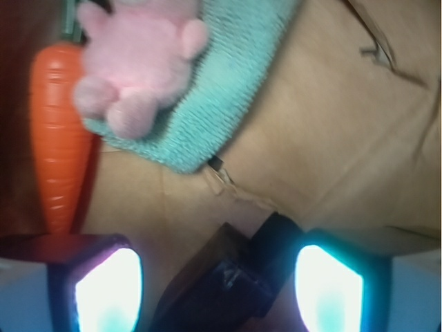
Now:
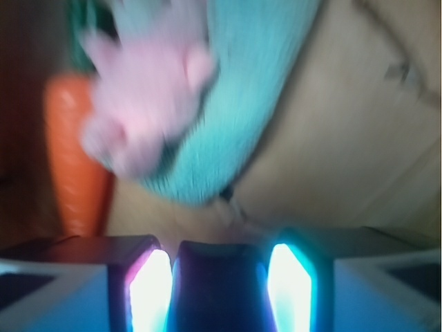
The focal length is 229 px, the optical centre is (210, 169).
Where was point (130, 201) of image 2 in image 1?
[114, 176]
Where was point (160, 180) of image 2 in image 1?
[152, 144]
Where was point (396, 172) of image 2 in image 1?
[371, 140]
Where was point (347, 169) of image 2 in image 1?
[328, 138]
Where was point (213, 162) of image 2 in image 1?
[207, 123]
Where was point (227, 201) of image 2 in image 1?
[216, 169]
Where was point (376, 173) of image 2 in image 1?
[353, 140]
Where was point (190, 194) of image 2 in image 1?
[182, 160]
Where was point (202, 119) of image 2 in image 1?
[195, 82]
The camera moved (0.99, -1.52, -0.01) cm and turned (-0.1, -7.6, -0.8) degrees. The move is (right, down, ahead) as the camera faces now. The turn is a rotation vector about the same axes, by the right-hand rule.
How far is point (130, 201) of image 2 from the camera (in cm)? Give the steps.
Same point in image 1: (114, 176)
Lens distortion: small
Without the rotation = (114, 176) rotated by (0.1, 7.6, 0.8) degrees = (148, 174)
Parallax in y = 174 - 201 = -27 px
Pixels from centre = 174 - 169 = 5 px
Depth = (focal length * move down - pixels from centre * move ahead) / parallax = (229 * (-1.52) - 5 * (-0.01)) / (-27) = (-348.08 - (-0.05)) / (-27) = -348.03 / (-27) = 12.9 cm
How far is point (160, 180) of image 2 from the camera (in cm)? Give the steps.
Same point in image 1: (152, 144)
Lens distortion: small
Without the rotation = (152, 144) rotated by (0.1, 7.6, 0.8) degrees = (184, 144)
Parallax in y = 144 - 180 = -36 px
Pixels from centre = 144 - 169 = -25 px
Depth = (focal length * move down - pixels from centre * move ahead) / parallax = (229 * (-1.52) - (-25) * (-0.01)) / (-36) = (-348.08 - 0.25) / (-36) = -348.33 / (-36) = 9.7 cm
